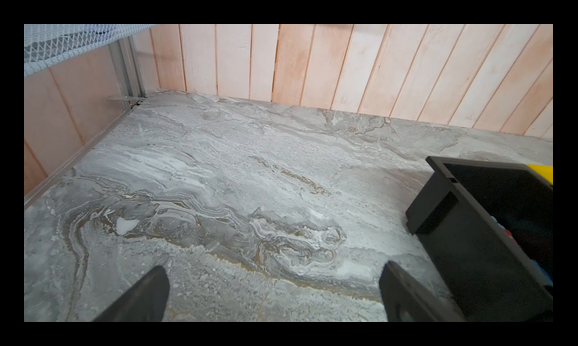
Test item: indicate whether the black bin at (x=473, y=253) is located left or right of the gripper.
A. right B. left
A.
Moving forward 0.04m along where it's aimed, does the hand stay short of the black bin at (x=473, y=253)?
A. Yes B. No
A.
